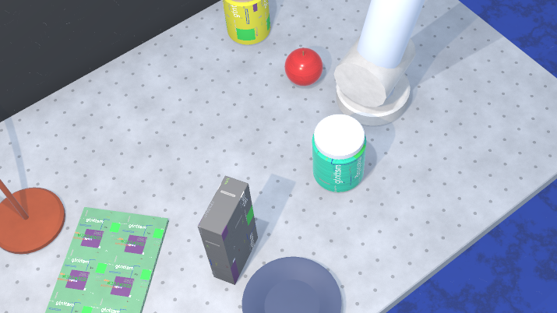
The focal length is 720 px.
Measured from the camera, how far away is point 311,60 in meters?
1.306

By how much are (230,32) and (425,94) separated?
0.393m

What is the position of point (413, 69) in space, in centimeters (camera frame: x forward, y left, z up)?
(136.2, -25.6, 16.5)

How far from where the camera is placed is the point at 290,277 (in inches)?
44.82

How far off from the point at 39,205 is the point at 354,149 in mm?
536

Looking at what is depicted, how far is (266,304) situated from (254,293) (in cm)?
2.6

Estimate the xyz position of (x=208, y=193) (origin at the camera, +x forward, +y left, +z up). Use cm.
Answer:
(123.8, 12.0, -6.3)

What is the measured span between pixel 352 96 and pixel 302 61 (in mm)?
115

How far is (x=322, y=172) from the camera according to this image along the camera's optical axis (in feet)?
3.890

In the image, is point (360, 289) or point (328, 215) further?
point (328, 215)

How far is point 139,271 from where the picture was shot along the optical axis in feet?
3.791

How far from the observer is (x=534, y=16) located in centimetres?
265.7

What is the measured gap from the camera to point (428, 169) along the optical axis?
1.240 meters

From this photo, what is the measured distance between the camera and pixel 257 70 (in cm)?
138.1

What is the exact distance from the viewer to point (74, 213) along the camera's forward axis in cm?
123.1
